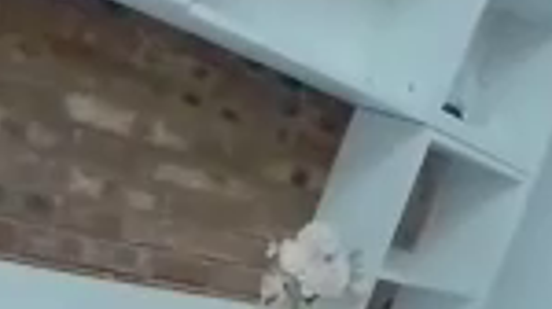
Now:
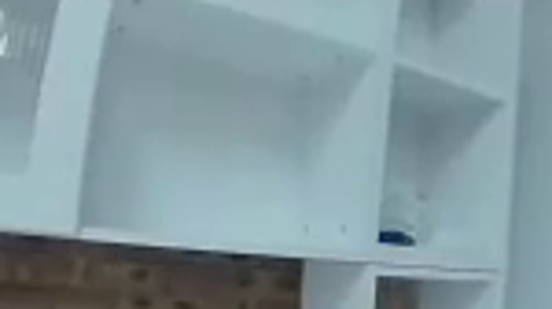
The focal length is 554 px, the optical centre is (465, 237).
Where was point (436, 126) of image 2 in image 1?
[513, 23]
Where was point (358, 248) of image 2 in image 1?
[422, 109]
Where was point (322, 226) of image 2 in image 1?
[388, 80]
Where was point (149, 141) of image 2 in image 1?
out of view
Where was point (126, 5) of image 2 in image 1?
out of view
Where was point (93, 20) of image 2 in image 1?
out of view
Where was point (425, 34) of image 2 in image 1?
out of view
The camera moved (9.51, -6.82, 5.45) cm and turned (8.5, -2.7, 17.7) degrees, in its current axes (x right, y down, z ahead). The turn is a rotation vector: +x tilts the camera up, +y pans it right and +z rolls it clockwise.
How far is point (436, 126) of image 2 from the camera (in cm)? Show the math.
In image 1: (513, 23)
Lens distortion: too large to triangulate
Depth by eye ≈ 113.1 cm
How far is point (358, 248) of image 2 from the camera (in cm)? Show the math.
In image 1: (422, 109)
Lens distortion: small
Corrected for the turn = (422, 109) rotated by (-8.5, 2.7, -17.7) degrees = (425, 207)
Parallax in x = 425 - 358 = 67 px
Pixels from centre = 425 - 465 = -40 px
Depth = (focal length × move right - pixels from centre × move ahead) / parallax = (554 × 9.51 - (-40) × 5.45) / 67 = (5268.54 - (-218)) / 67 = 5486.54 / 67 = 81.9 cm
